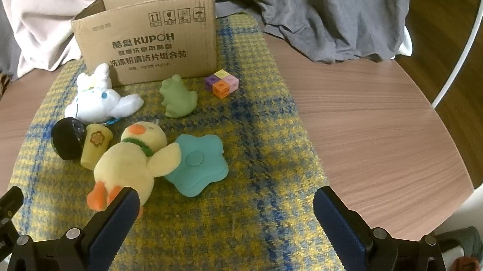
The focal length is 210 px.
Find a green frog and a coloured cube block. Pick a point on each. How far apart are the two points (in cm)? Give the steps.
Green frog: pixel (177, 97), depth ≈ 29.5 cm
Coloured cube block: pixel (222, 83), depth ≈ 32.6 cm
Offset across the image ≈ 6.9 cm
Depth offset = 32.6 - 29.5 = 3.1 cm
Distance = sqrt(offset across the image^2 + depth offset^2) = sqrt(6.9^2 + 3.1^2) = 7.6 cm
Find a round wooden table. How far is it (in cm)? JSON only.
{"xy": [377, 132], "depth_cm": 29.1}
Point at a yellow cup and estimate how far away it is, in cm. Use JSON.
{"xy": [95, 144], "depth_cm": 24.0}
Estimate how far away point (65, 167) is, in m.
0.249
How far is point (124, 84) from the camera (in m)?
0.350
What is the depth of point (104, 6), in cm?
34.3
